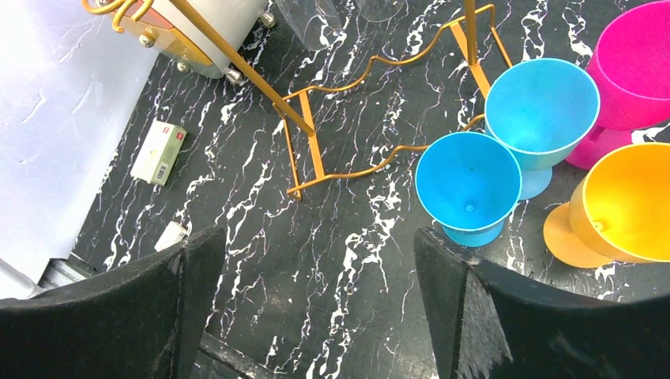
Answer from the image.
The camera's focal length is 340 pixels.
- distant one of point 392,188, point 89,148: point 89,148
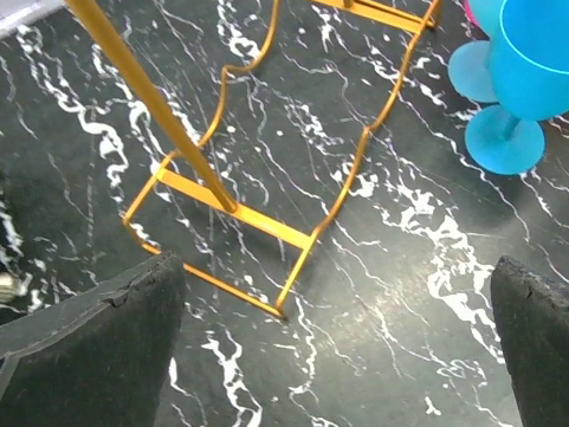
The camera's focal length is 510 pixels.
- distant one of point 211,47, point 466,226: point 211,47
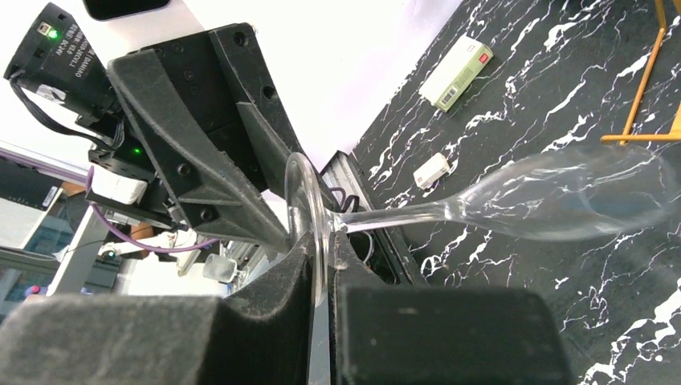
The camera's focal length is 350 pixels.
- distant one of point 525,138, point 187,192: point 525,138
